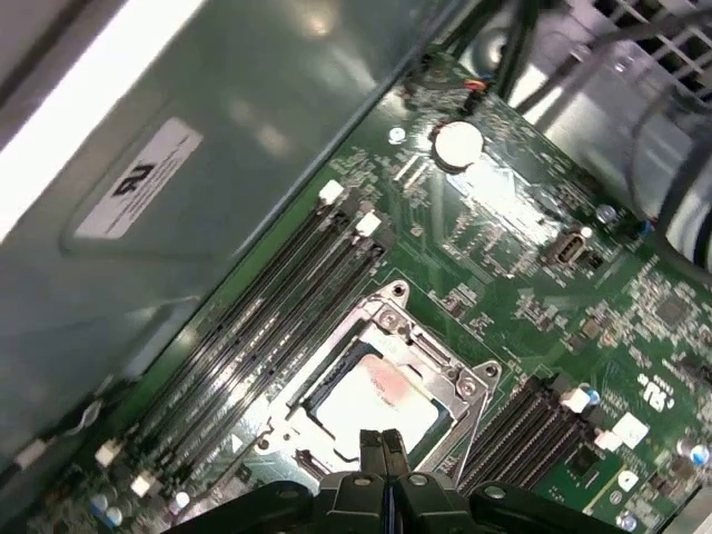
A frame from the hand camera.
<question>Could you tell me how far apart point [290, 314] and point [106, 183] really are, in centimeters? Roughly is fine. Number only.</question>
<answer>12</answer>
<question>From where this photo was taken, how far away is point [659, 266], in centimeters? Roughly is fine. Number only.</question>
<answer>20</answer>
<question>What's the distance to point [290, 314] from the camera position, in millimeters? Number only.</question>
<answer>198</answer>
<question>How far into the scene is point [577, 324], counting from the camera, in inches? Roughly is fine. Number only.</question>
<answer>8</answer>
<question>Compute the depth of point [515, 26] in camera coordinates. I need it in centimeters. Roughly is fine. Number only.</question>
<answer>21</answer>
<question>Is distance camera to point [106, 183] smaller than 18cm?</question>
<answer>yes</answer>
